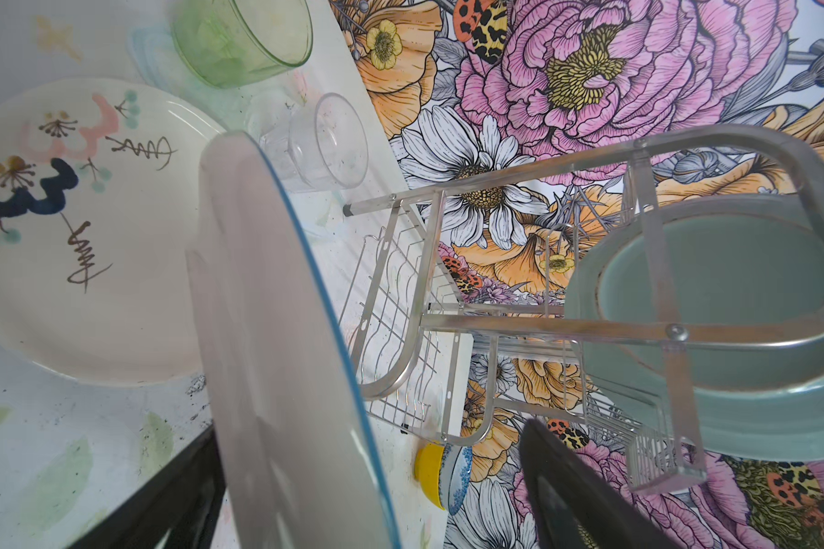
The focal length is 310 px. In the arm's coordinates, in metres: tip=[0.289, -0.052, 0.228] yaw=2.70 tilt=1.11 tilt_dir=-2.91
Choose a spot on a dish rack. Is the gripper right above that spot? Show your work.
Dish rack: pixel (414, 317)
Spot straight below the gripper: (110, 372)
Error right in the picture ≈ 0.181 m
Error up in the picture ≈ 0.029 m
Picture right, in the arm's axes = (cos(yaw), sin(yaw)) = (cos(2.70), sin(2.70)) = (-0.904, 0.427)
Picture up, in the arm's axes = (-sin(yaw), cos(yaw)) = (-0.427, -0.904)
Move = error right × picture right + error up × picture up = 0.181 × (-0.904, 0.427) + 0.029 × (-0.427, -0.904) = (-0.176, 0.051) m
New position = tip + move = (0.289, -0.052) + (-0.176, 0.051) = (0.113, -0.001) m
Distance to move = √((-0.176)² + 0.051²) = 0.183 m
Lined up (within 0.02 m)? 0.183 ≥ 0.02, so no
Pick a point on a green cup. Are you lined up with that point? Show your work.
Green cup: pixel (240, 40)
Spot straight below the gripper: (110, 372)
Error right in the picture ≈ 0.033 m
Error up in the picture ≈ 0.215 m
Picture right, in the arm's axes = (cos(yaw), sin(yaw)) = (cos(2.70), sin(2.70)) = (-0.904, 0.427)
Picture up, in the arm's axes = (-sin(yaw), cos(yaw)) = (-0.427, -0.904)
Move = error right × picture right + error up × picture up = 0.033 × (-0.904, 0.427) + 0.215 × (-0.427, -0.904) = (-0.122, -0.180) m
New position = tip + move = (0.289, -0.052) + (-0.122, -0.180) = (0.167, -0.232) m
Distance to move = √((-0.122)² + (-0.180)²) = 0.217 m
Lined up (within 0.02 m)? 0.217 ≥ 0.02, so no
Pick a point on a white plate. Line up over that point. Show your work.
White plate: pixel (87, 305)
Spot straight below the gripper: (110, 372)
Error right in the picture ≈ -0.011 m
Error up in the picture ≈ 0.040 m
Picture right, in the arm's axes = (cos(yaw), sin(yaw)) = (cos(2.70), sin(2.70)) = (-0.904, 0.427)
Picture up, in the arm's axes = (-sin(yaw), cos(yaw)) = (-0.427, -0.904)
Move = error right × picture right + error up × picture up = -0.011 × (-0.904, 0.427) + 0.040 × (-0.427, -0.904) = (-0.007, -0.041) m
New position = tip + move = (0.289, -0.052) + (-0.007, -0.041) = (0.282, -0.093) m
Distance to move = √((-0.007)² + (-0.041)²) = 0.042 m
Lined up already (within 0.02 m)? 0.042 ≥ 0.02, so no
